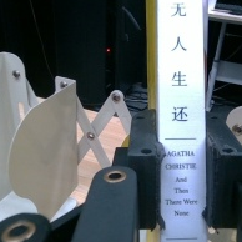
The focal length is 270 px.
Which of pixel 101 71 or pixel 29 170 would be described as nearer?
pixel 29 170

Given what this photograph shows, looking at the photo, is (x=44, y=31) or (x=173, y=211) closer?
(x=173, y=211)

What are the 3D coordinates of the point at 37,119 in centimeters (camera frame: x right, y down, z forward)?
(-7.2, -0.2, 24.9)

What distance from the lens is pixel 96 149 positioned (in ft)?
1.001

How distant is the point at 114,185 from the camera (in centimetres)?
6.7

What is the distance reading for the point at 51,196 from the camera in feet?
1.019

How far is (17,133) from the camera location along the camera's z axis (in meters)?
0.236

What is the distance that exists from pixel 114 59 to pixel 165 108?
5.339ft

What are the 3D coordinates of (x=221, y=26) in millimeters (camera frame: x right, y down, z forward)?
(647, -608, 1666)

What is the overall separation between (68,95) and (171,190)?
206mm

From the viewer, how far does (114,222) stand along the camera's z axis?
55 mm

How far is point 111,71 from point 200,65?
1637 millimetres

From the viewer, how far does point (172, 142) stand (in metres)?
0.081

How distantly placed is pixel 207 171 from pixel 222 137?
0.037ft

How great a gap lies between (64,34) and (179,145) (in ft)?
5.147

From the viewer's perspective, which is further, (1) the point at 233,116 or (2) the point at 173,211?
(1) the point at 233,116

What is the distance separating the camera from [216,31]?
171.8 centimetres

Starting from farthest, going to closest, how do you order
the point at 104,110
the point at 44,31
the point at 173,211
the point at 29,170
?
1. the point at 44,31
2. the point at 104,110
3. the point at 29,170
4. the point at 173,211

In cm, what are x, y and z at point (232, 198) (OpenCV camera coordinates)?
(3.1, 2.2, 7.3)

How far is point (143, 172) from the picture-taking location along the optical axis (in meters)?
0.076

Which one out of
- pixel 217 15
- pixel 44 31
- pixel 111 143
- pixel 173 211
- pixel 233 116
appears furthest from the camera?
pixel 44 31

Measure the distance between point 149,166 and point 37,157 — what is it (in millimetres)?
213

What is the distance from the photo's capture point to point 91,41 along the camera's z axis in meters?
1.498
